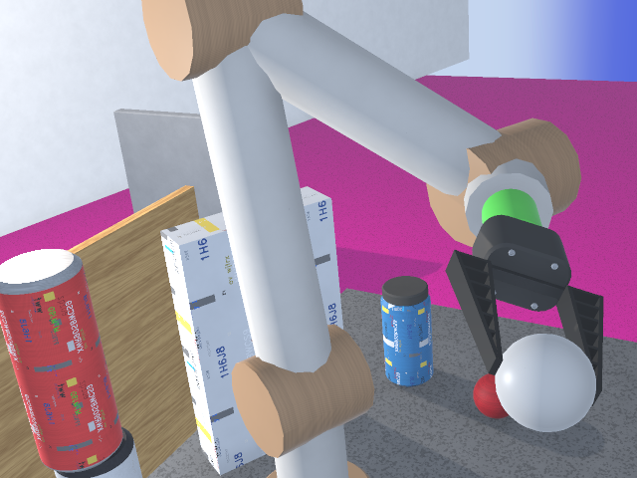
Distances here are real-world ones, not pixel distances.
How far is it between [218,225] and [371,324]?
44.7 cm

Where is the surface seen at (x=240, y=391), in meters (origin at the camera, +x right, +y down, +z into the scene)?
(-0.079, 0.154, 0.795)

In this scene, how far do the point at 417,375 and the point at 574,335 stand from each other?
528 millimetres

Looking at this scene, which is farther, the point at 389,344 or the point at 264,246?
the point at 389,344

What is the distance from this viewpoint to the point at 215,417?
3.000 feet

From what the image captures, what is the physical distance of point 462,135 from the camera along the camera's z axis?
718 mm

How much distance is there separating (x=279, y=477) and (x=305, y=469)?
44mm

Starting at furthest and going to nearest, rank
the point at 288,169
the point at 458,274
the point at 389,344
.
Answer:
the point at 389,344 → the point at 288,169 → the point at 458,274

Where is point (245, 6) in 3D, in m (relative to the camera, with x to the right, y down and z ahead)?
(-0.061, -0.194, 0.656)

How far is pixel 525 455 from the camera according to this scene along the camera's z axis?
0.931 meters

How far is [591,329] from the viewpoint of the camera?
565 millimetres

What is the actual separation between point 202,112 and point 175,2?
0.102 m

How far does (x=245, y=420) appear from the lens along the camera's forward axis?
2.652 ft

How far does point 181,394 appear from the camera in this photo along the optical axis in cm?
150.6

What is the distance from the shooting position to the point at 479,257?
2.026 feet

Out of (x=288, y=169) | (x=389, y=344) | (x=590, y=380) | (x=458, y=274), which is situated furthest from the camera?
(x=389, y=344)

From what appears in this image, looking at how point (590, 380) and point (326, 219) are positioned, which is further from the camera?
point (326, 219)

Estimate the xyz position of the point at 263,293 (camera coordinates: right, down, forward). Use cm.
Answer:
(-5.1, 5.0, 73.2)

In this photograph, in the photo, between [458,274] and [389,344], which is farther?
[389,344]

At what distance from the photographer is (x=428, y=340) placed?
1053 mm

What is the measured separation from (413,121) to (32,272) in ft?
1.242

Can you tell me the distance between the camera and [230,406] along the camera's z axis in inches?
36.27

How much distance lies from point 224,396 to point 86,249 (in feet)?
1.480
